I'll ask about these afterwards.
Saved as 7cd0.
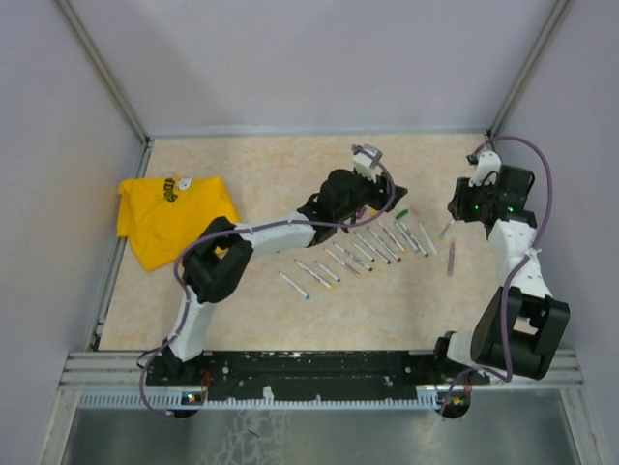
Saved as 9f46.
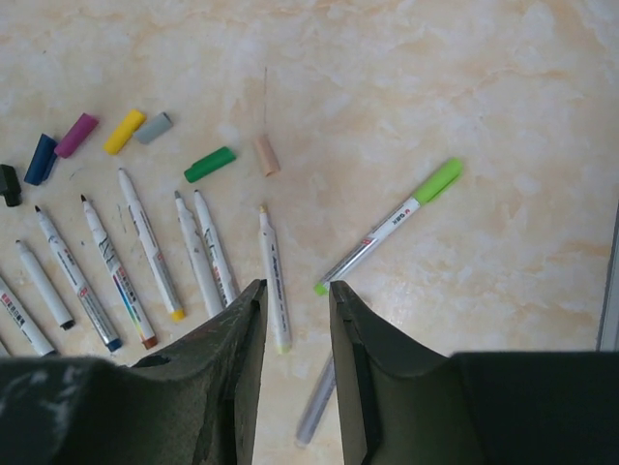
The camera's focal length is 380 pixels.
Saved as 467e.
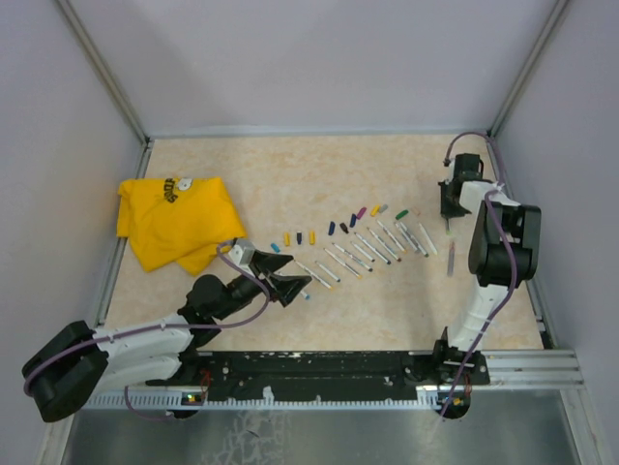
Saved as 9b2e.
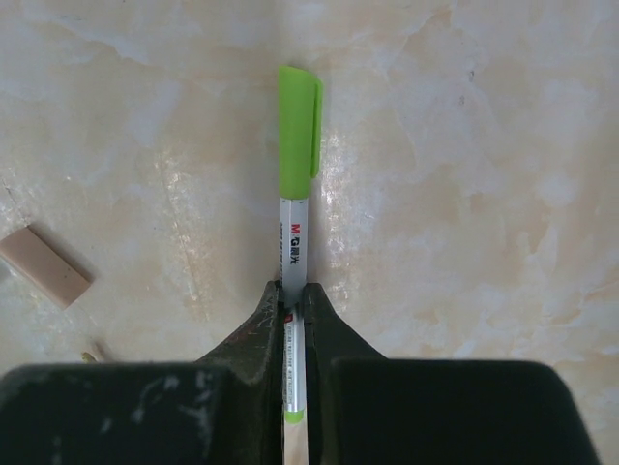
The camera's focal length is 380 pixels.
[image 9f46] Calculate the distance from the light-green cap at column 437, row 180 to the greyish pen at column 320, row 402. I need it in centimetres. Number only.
18
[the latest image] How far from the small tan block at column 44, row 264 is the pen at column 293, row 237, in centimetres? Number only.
9
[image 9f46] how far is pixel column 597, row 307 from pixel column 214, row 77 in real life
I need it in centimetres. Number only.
34
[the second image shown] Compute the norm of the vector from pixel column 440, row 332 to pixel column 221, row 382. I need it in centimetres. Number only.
24
